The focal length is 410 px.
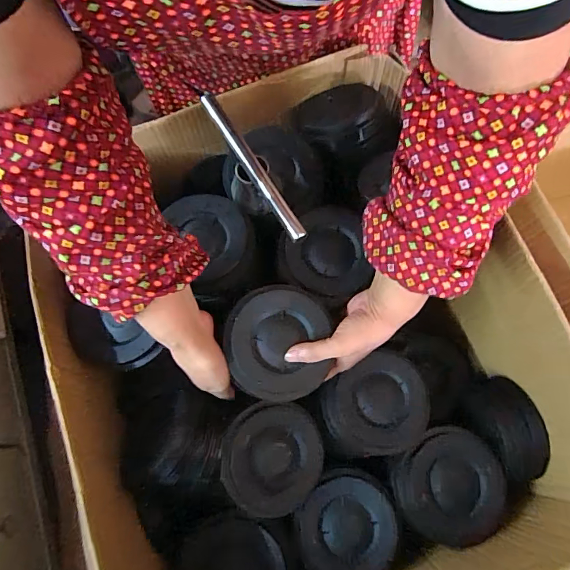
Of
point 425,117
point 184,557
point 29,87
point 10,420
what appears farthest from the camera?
point 10,420

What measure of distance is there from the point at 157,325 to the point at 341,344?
0.18 m

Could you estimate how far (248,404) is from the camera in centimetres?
47.7

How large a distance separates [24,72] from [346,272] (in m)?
0.35

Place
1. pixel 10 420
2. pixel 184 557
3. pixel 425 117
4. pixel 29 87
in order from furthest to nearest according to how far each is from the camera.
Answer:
1. pixel 10 420
2. pixel 184 557
3. pixel 425 117
4. pixel 29 87

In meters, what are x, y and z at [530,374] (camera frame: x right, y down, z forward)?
(0.279, 0.102, 0.469)

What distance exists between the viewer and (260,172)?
1.445 ft

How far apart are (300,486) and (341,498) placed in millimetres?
56

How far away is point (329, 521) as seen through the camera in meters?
0.48

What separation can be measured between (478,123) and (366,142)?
0.811 ft

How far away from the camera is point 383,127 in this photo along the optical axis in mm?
550

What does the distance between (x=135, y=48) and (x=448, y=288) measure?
1.086 feet

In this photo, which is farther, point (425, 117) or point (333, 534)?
point (333, 534)

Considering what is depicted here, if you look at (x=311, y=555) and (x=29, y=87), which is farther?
(x=311, y=555)

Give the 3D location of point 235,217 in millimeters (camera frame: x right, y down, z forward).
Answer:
(-59, -81, 495)

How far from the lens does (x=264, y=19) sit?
258 millimetres

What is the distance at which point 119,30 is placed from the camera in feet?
0.94

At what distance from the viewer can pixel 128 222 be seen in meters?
0.33

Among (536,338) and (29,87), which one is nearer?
(29,87)

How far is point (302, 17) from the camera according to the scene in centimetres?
25.6

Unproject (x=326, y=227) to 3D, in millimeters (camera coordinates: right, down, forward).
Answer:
(50, -70, 500)

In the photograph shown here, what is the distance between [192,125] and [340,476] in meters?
0.48

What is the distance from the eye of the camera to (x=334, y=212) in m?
0.51
